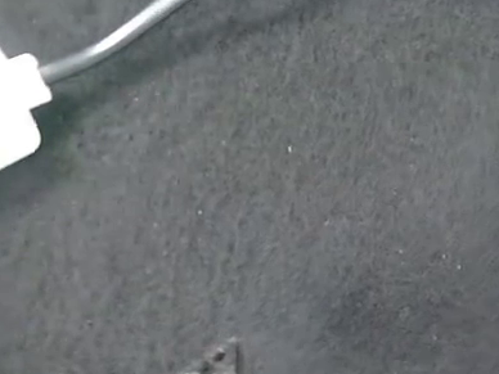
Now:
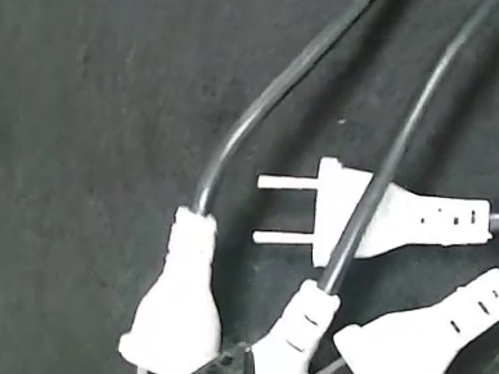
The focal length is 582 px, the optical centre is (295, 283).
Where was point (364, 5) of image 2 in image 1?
out of view
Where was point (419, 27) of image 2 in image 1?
out of view
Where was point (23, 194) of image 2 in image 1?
out of view
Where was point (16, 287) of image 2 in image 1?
out of view
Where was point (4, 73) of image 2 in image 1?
out of view
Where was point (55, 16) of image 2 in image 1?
out of view
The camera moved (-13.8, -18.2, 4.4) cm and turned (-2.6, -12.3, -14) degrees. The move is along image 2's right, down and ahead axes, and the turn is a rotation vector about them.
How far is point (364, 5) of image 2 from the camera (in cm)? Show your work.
Same point in image 1: out of view, so can't triangulate
Depth by eye ≈ 13.3 cm
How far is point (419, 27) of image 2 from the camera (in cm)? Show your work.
Same point in image 1: out of view, so can't triangulate
Depth by eye ≈ 13.2 cm
